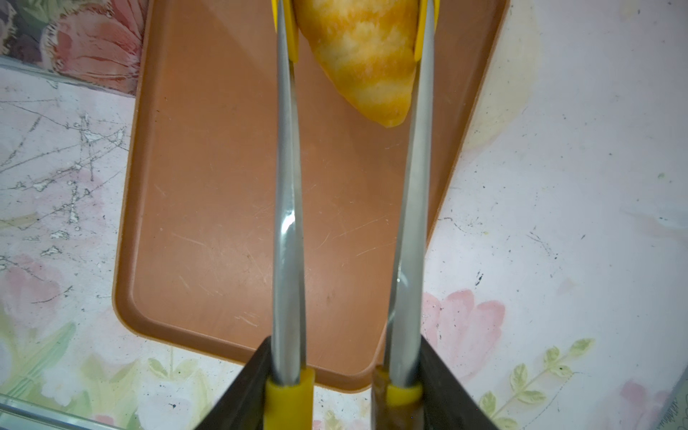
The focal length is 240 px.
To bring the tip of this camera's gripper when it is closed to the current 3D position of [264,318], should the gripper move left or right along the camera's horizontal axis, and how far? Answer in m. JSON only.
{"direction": "left", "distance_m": 0.077}

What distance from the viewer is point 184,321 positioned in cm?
24.2

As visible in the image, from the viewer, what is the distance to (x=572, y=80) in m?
0.209

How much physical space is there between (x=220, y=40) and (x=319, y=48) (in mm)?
147

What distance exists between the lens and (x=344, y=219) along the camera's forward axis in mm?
224

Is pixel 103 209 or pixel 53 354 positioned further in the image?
pixel 53 354

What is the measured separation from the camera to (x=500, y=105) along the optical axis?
212 millimetres

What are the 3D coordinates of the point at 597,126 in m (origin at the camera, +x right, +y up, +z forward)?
(0.229, 0.070, 0.215)

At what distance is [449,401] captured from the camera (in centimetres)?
6.5

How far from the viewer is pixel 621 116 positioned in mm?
213

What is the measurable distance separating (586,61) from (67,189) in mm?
477

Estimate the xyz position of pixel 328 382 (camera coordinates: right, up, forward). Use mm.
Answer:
(-13, -164, 246)

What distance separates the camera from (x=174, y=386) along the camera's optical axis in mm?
258

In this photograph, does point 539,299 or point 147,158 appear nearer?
point 147,158

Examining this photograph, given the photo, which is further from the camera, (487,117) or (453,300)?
(453,300)

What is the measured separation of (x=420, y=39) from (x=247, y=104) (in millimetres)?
167

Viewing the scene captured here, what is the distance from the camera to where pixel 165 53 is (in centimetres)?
20.1

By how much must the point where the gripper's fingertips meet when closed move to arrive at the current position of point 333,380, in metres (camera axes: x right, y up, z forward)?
(-0.009, -0.113, 0.154)

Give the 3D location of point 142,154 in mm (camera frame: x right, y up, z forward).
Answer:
(-176, 46, 213)

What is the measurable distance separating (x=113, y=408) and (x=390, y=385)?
1.177 ft

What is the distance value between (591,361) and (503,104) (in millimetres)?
267

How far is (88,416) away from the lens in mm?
264

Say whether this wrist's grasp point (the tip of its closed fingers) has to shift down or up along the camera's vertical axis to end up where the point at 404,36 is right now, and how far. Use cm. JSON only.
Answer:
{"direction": "up", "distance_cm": 11.5}

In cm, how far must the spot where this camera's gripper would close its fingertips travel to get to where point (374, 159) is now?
15.5

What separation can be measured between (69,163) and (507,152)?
0.401m
